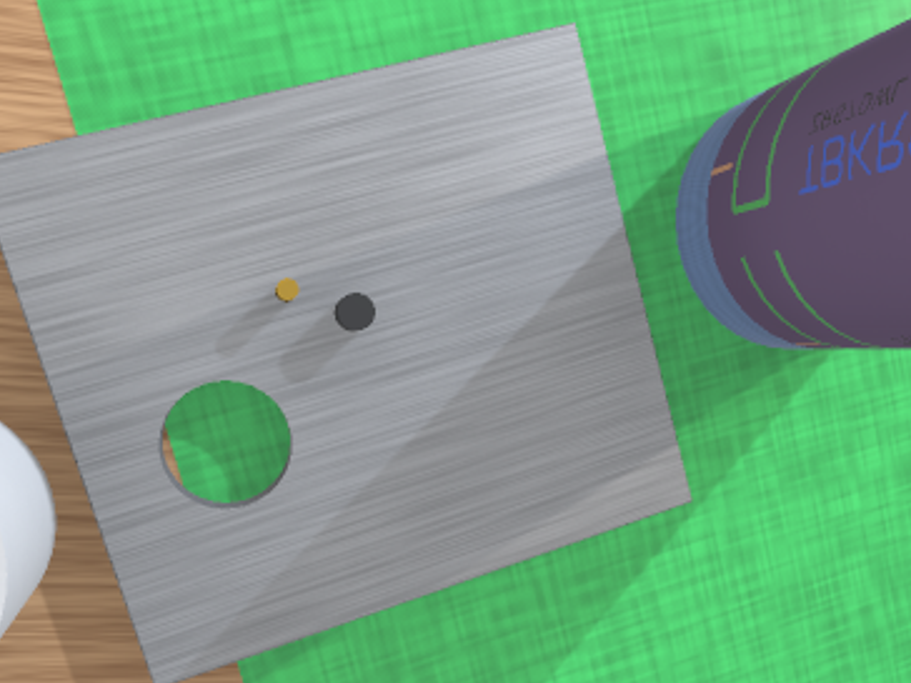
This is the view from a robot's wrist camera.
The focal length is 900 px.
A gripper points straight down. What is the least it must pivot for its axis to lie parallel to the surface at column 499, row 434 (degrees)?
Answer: 90
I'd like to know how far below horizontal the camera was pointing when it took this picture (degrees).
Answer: 77
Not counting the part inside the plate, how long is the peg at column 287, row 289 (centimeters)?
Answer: 0.8
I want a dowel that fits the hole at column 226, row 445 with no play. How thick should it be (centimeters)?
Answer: 2.7
